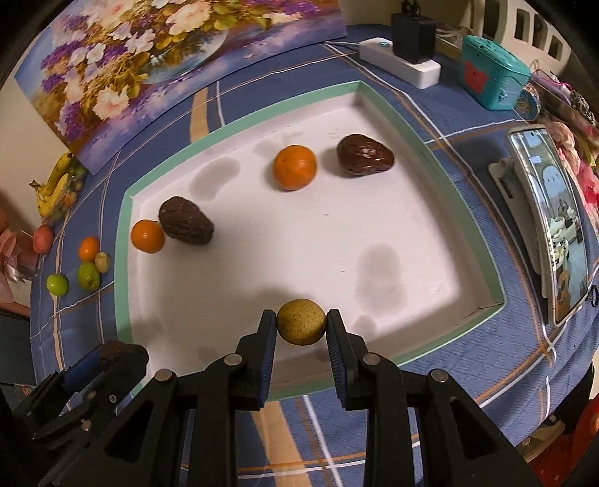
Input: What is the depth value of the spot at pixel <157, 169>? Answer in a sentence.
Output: The spot at pixel <157, 169> lies at roughly 20.3cm from the camera.
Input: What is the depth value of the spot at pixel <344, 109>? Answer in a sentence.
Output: The spot at pixel <344, 109> lies at roughly 19.9cm from the camera.
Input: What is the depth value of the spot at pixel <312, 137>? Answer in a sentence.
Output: The spot at pixel <312, 137> lies at roughly 19.6cm from the camera.
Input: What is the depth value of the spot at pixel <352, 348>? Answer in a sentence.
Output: The spot at pixel <352, 348> lies at roughly 8.4cm from the camera.
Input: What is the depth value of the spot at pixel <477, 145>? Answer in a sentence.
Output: The spot at pixel <477, 145> lies at roughly 15.5cm from the camera.
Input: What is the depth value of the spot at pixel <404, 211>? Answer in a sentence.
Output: The spot at pixel <404, 211> lies at roughly 15.6cm from the camera.
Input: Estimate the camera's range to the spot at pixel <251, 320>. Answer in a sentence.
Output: The z-distance from the camera to the spot at pixel <251, 320> is 15.9cm.
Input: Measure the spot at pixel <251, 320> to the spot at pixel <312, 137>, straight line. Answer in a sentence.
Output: Measured point to point, the spot at pixel <251, 320> and the spot at pixel <312, 137> are 16.9cm apart.
